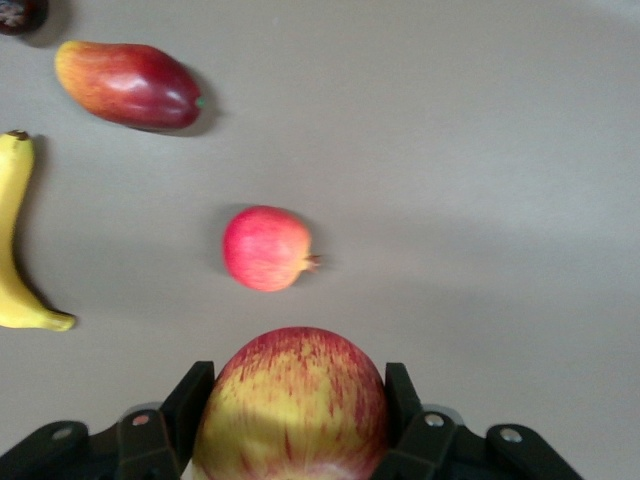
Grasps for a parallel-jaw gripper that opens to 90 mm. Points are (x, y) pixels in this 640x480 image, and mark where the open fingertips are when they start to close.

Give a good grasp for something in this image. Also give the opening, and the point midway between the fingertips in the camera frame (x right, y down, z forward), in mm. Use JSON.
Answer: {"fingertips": [[220, 260], [313, 227]], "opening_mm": 90, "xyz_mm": [-51, 0, 351]}

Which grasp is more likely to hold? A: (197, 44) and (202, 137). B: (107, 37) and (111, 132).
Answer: B

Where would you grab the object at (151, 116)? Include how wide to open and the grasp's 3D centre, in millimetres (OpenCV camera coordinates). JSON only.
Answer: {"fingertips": [[135, 35], [136, 139]], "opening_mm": 87, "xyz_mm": [-164, -136, 337]}

